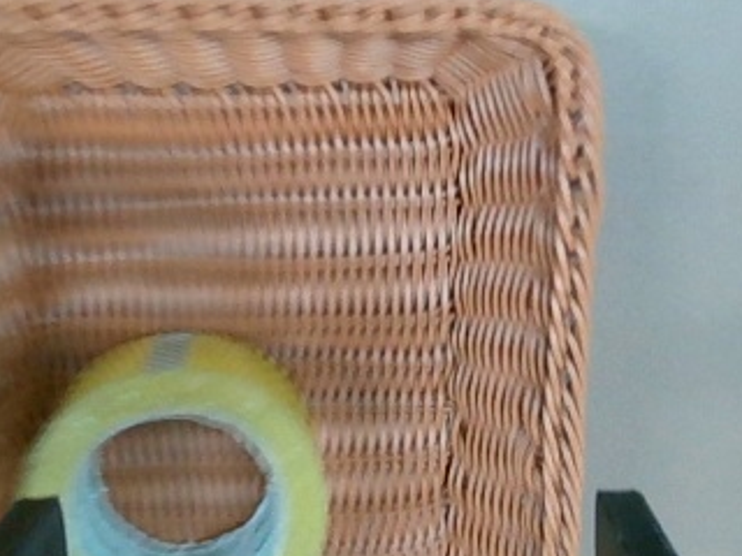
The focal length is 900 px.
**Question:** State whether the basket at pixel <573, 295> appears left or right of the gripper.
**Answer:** right

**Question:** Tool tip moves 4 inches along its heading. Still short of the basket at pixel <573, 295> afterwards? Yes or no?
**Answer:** yes

